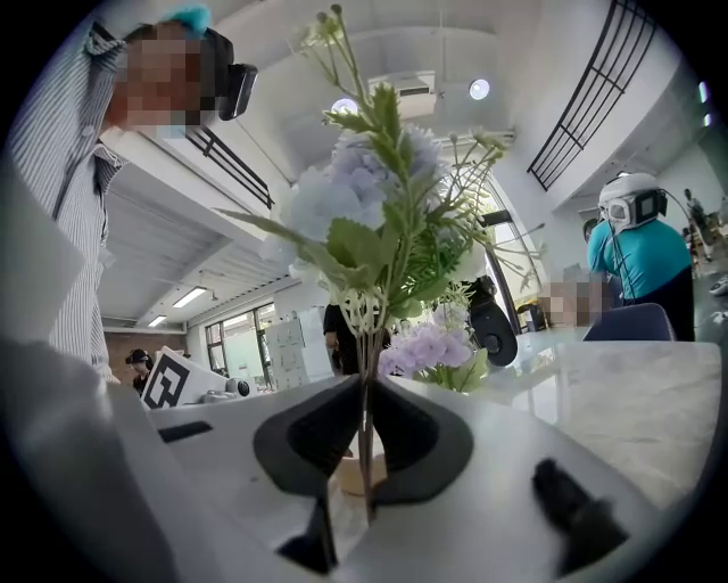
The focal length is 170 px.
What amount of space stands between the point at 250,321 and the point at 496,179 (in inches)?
284.65

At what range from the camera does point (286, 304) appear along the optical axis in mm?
3620

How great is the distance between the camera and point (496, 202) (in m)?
3.39

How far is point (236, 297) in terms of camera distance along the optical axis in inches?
154.59

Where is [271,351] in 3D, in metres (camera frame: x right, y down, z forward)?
(-1.909, 1.191, 3.041)

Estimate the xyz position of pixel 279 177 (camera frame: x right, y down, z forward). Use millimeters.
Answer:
(-2010, -2591, 3232)

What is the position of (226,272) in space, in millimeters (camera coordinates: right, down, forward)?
(-2604, -340, 2649)

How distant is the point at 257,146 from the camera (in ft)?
8.27

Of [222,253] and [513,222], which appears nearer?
[222,253]

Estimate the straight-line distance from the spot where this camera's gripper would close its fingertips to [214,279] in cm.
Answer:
397.7

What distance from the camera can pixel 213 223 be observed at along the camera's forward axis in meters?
1.33

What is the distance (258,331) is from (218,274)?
184.7 cm

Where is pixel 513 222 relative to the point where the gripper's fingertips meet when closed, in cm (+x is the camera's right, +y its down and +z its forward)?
(340.9, -165.4, 304.0)

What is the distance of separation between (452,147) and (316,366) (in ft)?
19.41

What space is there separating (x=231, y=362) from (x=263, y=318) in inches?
70.63

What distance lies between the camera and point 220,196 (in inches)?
51.10

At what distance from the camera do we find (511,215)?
10.312 ft

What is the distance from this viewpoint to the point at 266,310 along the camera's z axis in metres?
4.00

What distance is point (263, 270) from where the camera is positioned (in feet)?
10.07

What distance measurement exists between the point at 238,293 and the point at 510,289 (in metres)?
6.25

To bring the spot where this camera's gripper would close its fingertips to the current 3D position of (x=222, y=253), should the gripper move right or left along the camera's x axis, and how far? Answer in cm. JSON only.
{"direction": "left", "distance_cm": 196.1}

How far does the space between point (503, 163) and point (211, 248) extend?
21.158ft

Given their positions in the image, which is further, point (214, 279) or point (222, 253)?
point (214, 279)
